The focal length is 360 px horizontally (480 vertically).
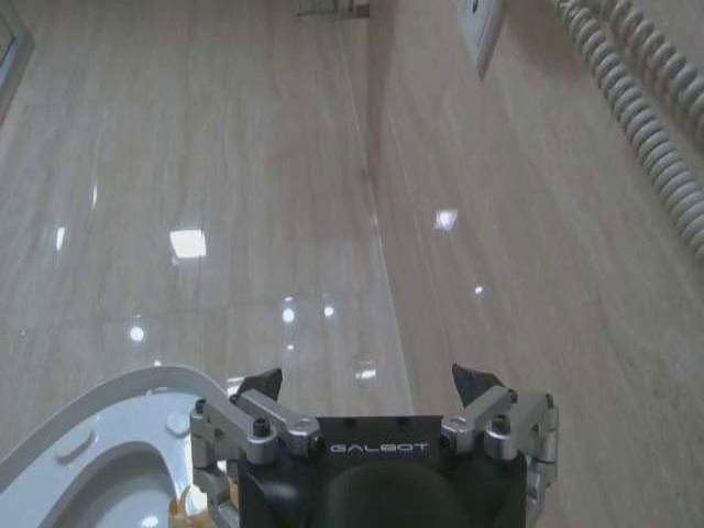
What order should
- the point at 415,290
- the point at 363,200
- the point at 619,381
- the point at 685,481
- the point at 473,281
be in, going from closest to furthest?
the point at 685,481, the point at 619,381, the point at 473,281, the point at 415,290, the point at 363,200

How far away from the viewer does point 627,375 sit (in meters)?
0.274

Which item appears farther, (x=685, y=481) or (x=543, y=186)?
(x=543, y=186)

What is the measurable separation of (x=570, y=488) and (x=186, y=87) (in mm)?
1209

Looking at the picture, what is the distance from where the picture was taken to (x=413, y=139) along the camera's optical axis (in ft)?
2.280

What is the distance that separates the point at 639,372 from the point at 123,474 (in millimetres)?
582

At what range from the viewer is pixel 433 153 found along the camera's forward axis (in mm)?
603

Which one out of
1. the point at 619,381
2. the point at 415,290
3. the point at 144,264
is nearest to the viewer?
the point at 619,381

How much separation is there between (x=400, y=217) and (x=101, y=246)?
0.728 m

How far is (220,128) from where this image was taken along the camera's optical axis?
1046 millimetres

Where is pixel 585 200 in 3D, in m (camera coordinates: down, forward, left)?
(-0.047, 0.302, -0.196)

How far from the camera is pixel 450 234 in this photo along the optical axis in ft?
1.850

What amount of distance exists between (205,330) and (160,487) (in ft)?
1.214

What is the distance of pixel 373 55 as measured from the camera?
2.970 ft

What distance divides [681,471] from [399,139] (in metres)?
0.629

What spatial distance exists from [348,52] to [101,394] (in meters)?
1.054

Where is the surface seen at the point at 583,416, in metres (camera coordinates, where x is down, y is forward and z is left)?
(0.098, 0.320, -0.205)

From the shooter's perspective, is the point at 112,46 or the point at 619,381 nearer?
the point at 619,381

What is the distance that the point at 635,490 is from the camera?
274 mm

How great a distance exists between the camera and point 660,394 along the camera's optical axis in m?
0.249

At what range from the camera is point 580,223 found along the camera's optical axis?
0.310 meters

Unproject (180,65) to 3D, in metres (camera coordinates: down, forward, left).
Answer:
(-0.502, 1.123, 0.570)
